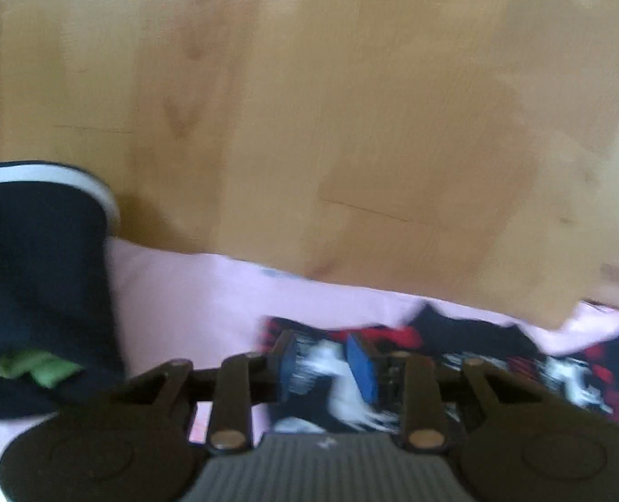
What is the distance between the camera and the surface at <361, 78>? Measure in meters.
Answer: around 0.22 m
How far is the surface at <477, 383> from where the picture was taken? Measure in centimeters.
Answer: around 7 cm
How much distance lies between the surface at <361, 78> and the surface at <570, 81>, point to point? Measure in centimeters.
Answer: around 19 cm
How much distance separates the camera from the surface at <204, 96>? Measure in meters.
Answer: around 0.23 m
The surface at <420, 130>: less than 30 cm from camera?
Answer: yes
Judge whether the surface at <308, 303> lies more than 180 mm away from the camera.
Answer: yes
